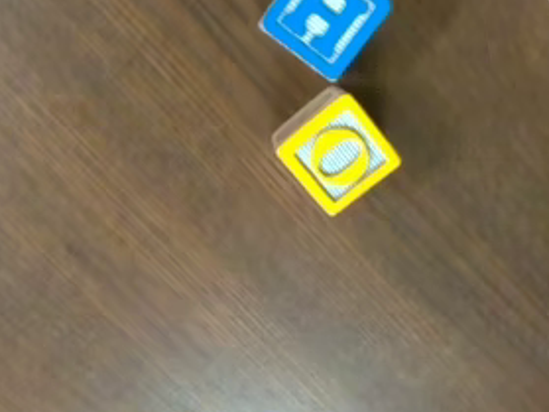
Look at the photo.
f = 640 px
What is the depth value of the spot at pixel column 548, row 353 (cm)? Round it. 27 centimeters.
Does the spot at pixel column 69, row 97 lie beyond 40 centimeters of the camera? No.
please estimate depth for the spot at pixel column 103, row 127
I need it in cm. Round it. 24 centimeters.
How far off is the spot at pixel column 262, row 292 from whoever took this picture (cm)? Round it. 26 centimeters.
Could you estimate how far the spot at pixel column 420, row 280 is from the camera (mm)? 259 millimeters.
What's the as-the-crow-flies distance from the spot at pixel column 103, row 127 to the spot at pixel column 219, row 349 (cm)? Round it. 10 centimeters.
